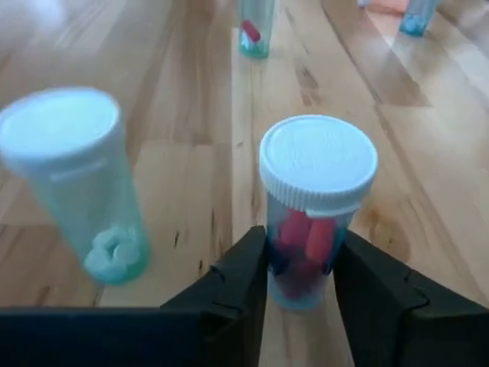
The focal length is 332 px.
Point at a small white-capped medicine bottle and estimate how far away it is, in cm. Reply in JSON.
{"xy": [305, 230], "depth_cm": 7.5}
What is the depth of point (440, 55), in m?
0.276
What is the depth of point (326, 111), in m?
0.199
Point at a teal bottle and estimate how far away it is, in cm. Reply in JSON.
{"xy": [78, 189], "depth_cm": 7.6}
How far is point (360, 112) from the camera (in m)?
0.203
